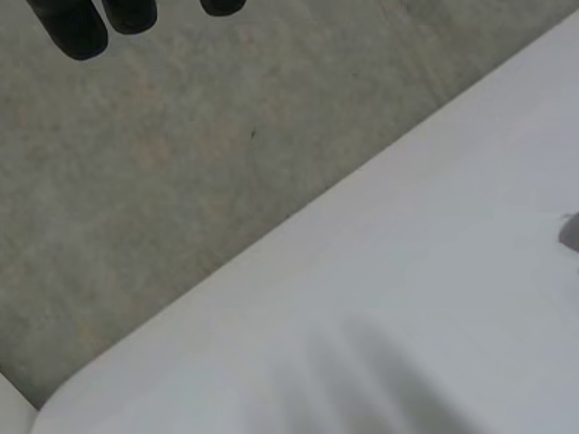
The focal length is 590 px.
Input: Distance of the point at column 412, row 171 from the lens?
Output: About 54.7 centimetres.
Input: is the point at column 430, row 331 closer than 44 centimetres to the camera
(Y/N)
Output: Y
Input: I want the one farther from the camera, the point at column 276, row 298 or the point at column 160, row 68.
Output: the point at column 160, row 68
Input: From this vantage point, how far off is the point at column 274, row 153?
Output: It's 63.8 centimetres away.
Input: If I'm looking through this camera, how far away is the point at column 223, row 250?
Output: It's roughly 64.9 centimetres from the lens.
